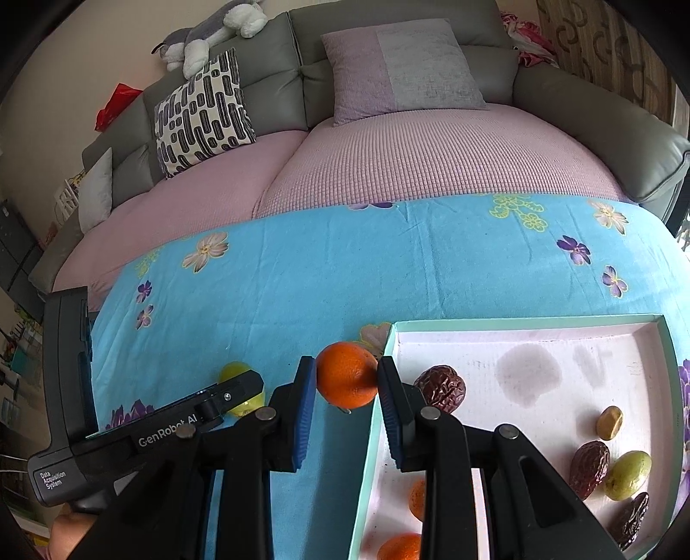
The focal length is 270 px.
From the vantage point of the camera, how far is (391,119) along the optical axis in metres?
0.519

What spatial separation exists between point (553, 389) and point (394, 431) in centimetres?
16.5

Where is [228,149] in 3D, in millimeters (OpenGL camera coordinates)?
(-364, 464, -683)

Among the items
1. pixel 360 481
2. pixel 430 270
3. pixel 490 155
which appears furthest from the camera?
pixel 490 155

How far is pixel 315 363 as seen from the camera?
118 mm

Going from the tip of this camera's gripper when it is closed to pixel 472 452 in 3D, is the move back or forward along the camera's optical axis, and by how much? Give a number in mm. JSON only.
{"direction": "back", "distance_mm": 63}

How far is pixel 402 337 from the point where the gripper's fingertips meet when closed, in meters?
0.085

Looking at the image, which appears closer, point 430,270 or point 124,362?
point 430,270

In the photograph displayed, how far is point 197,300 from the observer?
1.003 ft

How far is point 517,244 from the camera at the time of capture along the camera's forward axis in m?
0.240

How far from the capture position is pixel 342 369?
0.126 metres

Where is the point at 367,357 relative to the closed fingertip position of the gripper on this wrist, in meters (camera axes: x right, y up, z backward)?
(0.011, 0.005, -0.002)

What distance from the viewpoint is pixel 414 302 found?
234 mm

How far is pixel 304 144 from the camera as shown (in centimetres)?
59.7

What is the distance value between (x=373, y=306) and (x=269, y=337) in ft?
0.344

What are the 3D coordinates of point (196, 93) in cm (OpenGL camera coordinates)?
(-48.8, 67.5, -57.9)

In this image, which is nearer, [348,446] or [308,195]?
[348,446]

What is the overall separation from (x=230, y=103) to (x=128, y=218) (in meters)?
0.528

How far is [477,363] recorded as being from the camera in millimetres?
182

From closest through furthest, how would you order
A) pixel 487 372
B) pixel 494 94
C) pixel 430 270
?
pixel 487 372 → pixel 430 270 → pixel 494 94

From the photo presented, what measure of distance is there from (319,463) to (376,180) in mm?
382

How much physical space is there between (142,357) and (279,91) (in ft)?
2.910

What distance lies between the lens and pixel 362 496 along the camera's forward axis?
4.92 inches

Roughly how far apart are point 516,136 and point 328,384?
56.5 centimetres

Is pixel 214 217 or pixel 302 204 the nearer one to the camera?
pixel 302 204

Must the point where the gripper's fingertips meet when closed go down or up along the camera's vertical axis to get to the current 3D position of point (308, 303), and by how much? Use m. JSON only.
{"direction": "up", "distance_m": 0.029}

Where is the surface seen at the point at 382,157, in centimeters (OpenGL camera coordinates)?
(6.7, 24.2, -40.9)
